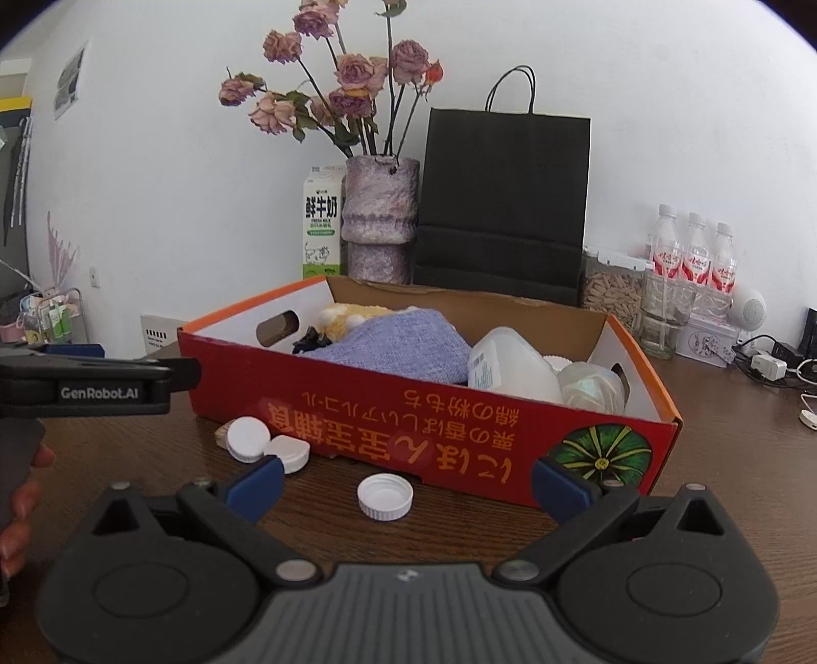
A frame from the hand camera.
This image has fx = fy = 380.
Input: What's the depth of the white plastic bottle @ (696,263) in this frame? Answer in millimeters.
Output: 485mm
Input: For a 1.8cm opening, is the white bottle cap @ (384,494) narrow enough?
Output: nope
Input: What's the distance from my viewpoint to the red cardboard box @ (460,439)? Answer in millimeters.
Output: 195mm
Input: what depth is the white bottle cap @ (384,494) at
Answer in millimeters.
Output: 199mm
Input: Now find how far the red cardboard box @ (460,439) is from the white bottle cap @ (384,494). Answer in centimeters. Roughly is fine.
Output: 5cm
